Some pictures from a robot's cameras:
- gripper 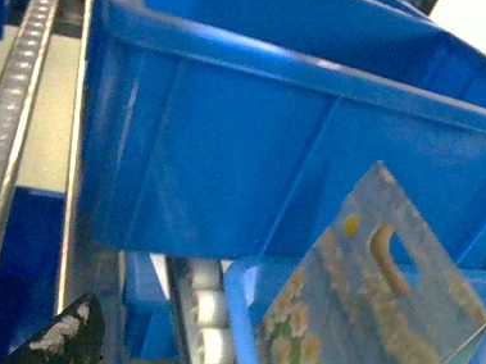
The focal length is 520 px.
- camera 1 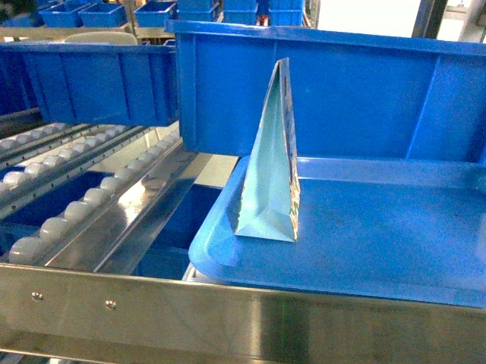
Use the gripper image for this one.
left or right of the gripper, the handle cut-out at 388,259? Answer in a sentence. To line up with the handle cut-out at 388,259, the gripper must shift right.
